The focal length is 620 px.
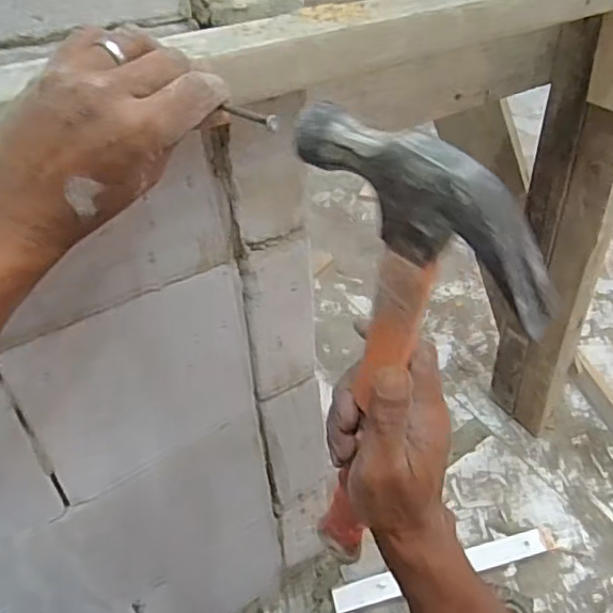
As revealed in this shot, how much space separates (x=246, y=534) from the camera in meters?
0.819

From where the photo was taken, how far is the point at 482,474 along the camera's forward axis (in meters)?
1.043

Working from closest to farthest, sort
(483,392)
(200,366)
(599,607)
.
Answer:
1. (200,366)
2. (599,607)
3. (483,392)

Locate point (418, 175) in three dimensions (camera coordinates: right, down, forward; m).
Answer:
(0.046, -0.053, 0.245)

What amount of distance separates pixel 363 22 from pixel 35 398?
0.377 m

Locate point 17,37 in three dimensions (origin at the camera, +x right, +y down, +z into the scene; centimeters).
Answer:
(-16.0, -15.3, 37.7)

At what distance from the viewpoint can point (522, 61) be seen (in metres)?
0.705

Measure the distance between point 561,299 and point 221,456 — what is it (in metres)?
0.535

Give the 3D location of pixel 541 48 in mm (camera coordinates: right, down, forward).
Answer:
(290, -317, 712)

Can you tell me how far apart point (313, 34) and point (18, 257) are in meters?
0.228

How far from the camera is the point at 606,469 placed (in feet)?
3.388

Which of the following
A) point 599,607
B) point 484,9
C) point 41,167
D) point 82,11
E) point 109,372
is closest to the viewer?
point 41,167

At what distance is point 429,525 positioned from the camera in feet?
1.154

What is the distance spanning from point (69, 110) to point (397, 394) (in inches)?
8.07

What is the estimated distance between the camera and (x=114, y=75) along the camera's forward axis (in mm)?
302

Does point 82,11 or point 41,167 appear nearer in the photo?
point 41,167

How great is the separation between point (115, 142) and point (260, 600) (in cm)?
79.9

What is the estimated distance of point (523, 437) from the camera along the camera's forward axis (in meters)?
1.088

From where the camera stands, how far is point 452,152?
24.5 centimetres

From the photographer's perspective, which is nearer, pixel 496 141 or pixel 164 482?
pixel 164 482

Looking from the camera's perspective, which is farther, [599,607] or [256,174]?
[599,607]

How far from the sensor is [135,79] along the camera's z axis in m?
0.308

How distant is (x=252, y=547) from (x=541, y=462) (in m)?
0.529
